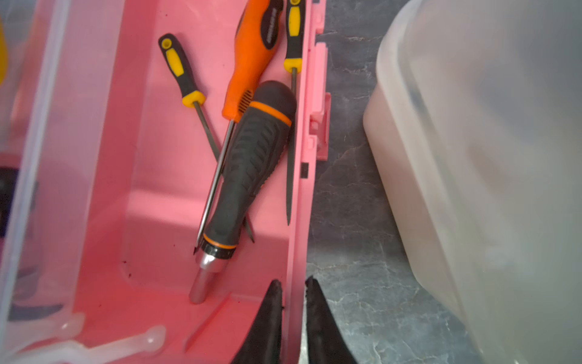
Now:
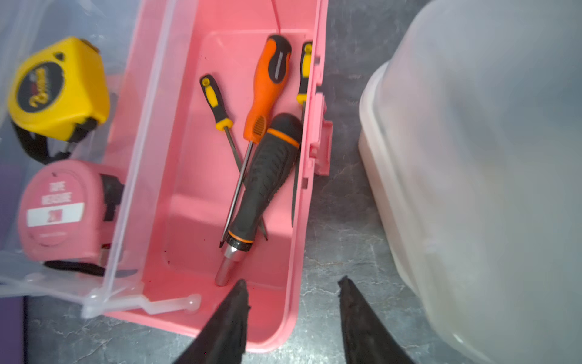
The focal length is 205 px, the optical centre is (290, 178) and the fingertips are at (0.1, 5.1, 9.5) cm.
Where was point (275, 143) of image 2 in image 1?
[260, 119]
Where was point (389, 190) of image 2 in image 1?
[422, 175]
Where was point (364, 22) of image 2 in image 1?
out of view
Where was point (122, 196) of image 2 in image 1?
[13, 197]
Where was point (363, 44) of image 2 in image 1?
out of view
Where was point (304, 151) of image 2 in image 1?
[302, 127]
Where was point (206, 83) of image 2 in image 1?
[168, 46]
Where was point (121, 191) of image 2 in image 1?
[12, 190]
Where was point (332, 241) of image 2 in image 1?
[334, 240]
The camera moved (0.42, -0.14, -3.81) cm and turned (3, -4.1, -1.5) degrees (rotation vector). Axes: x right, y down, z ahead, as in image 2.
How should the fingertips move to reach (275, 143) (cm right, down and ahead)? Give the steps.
Match in image 1: (260, 119)
Lens distortion: small, but non-square pixels can throw off triangulation
Estimated depth ≈ 17.5 cm
Right of the camera ≈ -1.4 cm
Down from the camera ≈ -2.8 cm
From the fingertips = (right, down, depth) - fingertips = (-1.4, -2.8, 17.5) - (0.1, 5.1, 9.5) = (-1.5, -7.9, 8.0) cm
Is that point where the fingertips would close? no
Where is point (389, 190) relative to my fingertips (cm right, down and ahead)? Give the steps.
Match in image 1: (422, 175)
Lens distortion: small
Corrected for the turn = (422, 175) rotated by (-3, 4.1, 1.5) degrees = (444, 190)
Shift in x = 444 - 389 = 55 px
Pixels from centre = 444 - 290 = 154 px
Depth = (focal length · move right - pixels from centre · move ahead) / shift = (205 · 0.42 - 154 · (-3.81)) / 55 = (86.1 - (-586.74)) / 55 = 672.84 / 55 = 12.2 cm
Right of the camera = (x - centre x) · depth / focal length = (389 - 290) · 12.2 / 205 = 5.9 cm
Down from the camera = (y - centre y) · depth / focal length = (190 - 178) · 12.2 / 205 = 0.7 cm
From the fingertips = (right, down, depth) - fingertips = (5.9, 0.7, 12.2) - (0.1, 5.1, 9.5) = (5.8, -4.4, 2.7) cm
Is that point where the fingertips would close? no
